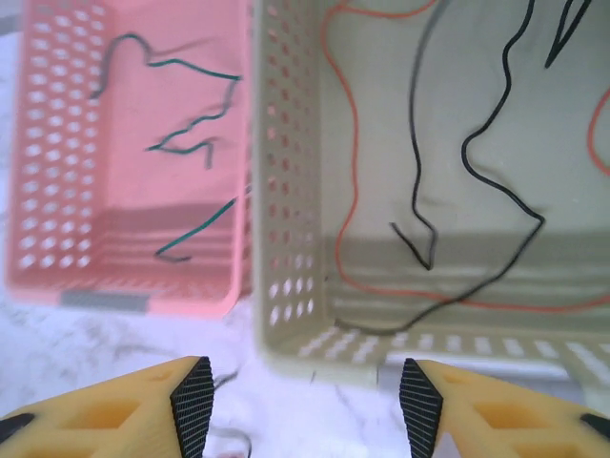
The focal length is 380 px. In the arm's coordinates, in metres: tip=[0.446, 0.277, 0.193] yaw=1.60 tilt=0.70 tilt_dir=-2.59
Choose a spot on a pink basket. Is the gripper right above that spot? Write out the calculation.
Pink basket: pixel (98, 200)
Where the gripper would land: (407, 319)
Error right in the picture ≈ -0.276 m
Error up in the picture ≈ 0.101 m
Picture right, in the arm's axes = (cos(yaw), sin(yaw)) = (cos(1.60), sin(1.60)) = (-0.029, 1.000)
Picture up, in the arm's axes = (-sin(yaw), cos(yaw)) = (-1.000, -0.029)
Move = error right × picture right + error up × picture up = -0.276 × (-0.029, 1.000) + 0.101 × (-1.000, -0.029) = (-0.093, -0.279) m
Goal = tip + move = (0.446, 0.277) + (-0.093, -0.279) = (0.353, -0.002) m
Distance to move = √((-0.093)² + (-0.279)²) = 0.294 m
Lined up (within 0.02 m)? 0.294 ≥ 0.02, so no
